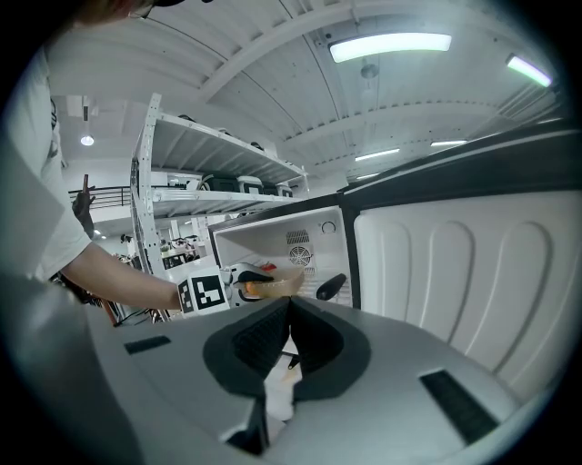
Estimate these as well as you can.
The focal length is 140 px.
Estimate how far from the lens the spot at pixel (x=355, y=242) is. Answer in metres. Roughly 0.183 metres.
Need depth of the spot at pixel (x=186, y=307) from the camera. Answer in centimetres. Depth: 18.3 centimetres.
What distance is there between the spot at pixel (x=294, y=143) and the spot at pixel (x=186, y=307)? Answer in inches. Around 127.6 inches, point to point.
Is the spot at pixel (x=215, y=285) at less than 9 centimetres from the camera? No.
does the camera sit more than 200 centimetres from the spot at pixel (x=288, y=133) Yes.
